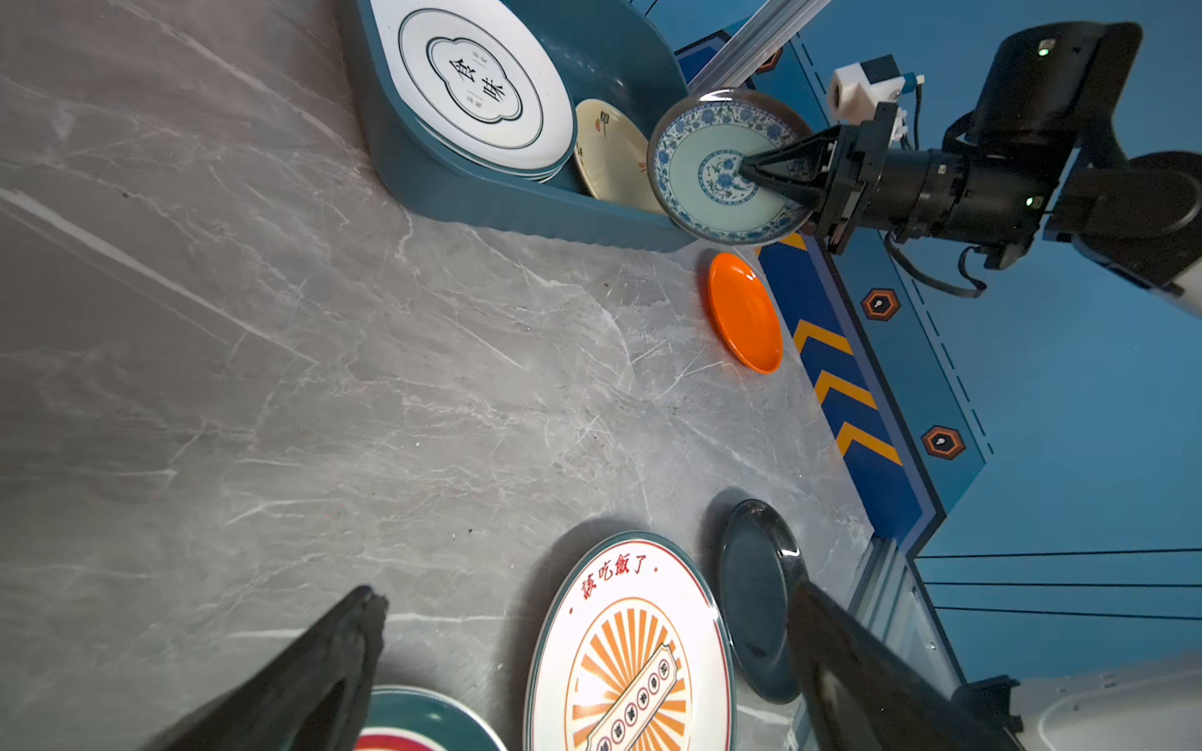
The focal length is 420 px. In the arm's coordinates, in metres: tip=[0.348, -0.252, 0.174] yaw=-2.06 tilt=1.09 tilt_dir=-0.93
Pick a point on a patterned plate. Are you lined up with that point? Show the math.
Patterned plate: at (720, 126)
Going straight down, the gripper lands at: (375, 604)
Offset right in the image ≈ 0.181 m
Offset up in the image ≈ 0.345 m
Image right, in the arm's axes = (cos(yaw), sin(yaw)) = (cos(-2.06), sin(-2.06)) = (-0.470, -0.883)
Image up, in the arm's axes = (-sin(yaw), cos(yaw)) = (0.883, -0.470)
Move = offset right × image right + offset up × image up = 0.181 × (-0.470, -0.883) + 0.345 × (0.883, -0.470) = (0.220, -0.322) m
Goal = tip + move = (0.348, -0.252) + (0.220, -0.322) = (0.568, -0.574) m
Distance to move = √(0.220² + (-0.322)²) = 0.390 m
Lined up (within 0.02 m)? 0.390 ≥ 0.02, so no
